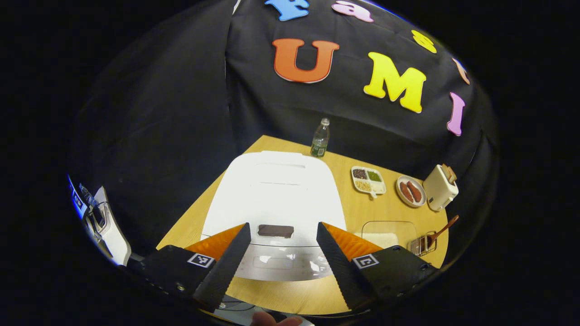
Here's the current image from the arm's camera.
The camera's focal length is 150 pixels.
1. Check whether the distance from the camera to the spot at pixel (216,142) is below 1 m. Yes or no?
yes
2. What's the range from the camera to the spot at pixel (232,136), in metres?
0.815 m
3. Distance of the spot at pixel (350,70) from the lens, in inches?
19.2 in
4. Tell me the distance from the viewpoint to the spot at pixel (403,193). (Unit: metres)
0.462 m
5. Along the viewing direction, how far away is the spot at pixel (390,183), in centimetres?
54.1 cm
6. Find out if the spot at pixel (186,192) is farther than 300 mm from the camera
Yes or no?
yes
